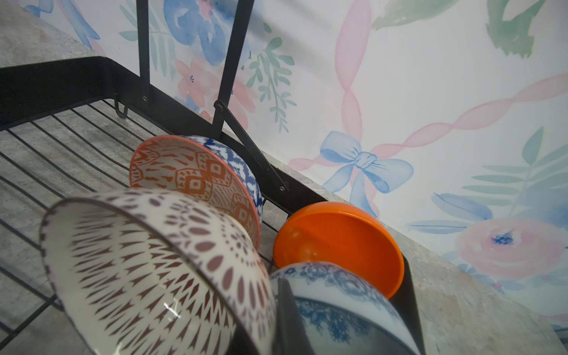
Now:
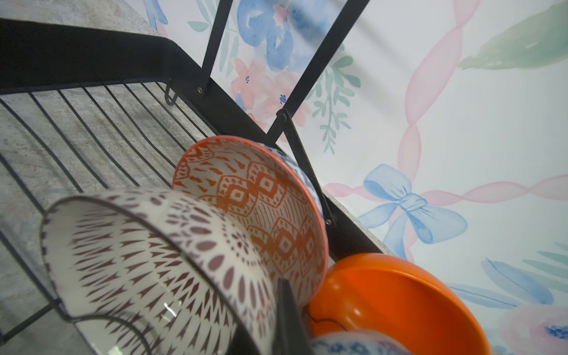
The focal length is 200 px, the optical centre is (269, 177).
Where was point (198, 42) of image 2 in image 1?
[133, 51]
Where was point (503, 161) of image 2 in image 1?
[428, 106]
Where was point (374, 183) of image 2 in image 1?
[329, 150]
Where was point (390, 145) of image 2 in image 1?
[334, 112]
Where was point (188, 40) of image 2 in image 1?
[124, 52]
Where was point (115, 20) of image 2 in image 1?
[43, 47]
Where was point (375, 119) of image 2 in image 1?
[315, 92]
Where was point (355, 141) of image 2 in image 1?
[304, 116]
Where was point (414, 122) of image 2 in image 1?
[348, 86]
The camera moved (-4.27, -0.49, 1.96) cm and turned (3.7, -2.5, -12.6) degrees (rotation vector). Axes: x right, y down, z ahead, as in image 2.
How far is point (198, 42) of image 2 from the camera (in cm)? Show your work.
Same point in image 1: (133, 51)
Lens distortion: small, but non-square pixels can throw off triangulation
Estimated depth ~ 33.3 cm
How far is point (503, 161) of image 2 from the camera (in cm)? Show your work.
Same point in image 1: (428, 106)
Lens distortion: small
Without the rotation = (428, 106) rotated by (-3.7, 2.5, 12.6) degrees = (451, 156)
Parallax in x = 451 - 503 = -52 px
Pixels from centre = 451 - 269 = 182 px
Depth = (focal length * move right - pixels from centre * move ahead) / parallax = (200 * (-4.27) - 182 * 1.96) / (-52) = (-854 - 356.72) / (-52) = -1210.72 / (-52) = 23.3 cm
